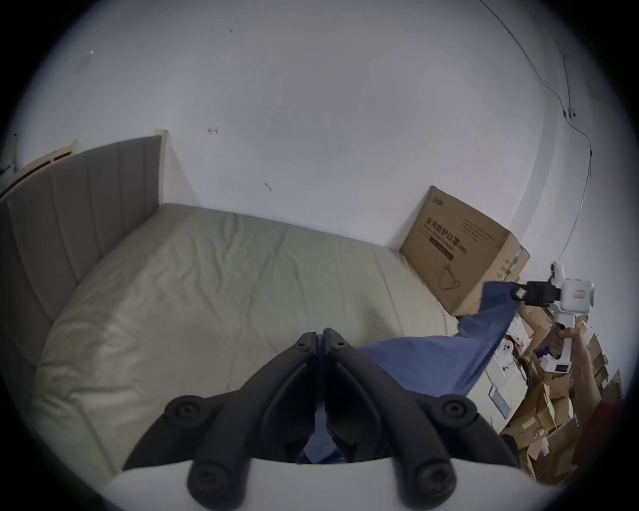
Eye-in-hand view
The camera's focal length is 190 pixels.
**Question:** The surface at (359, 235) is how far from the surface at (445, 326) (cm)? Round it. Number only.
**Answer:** 70

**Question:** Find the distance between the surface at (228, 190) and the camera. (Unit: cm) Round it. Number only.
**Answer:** 84

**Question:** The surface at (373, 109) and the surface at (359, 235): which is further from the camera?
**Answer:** surface at (359, 235)

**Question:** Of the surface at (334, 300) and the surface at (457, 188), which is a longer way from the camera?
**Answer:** surface at (457, 188)

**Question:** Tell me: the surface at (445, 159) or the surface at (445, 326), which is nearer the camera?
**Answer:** surface at (445, 326)

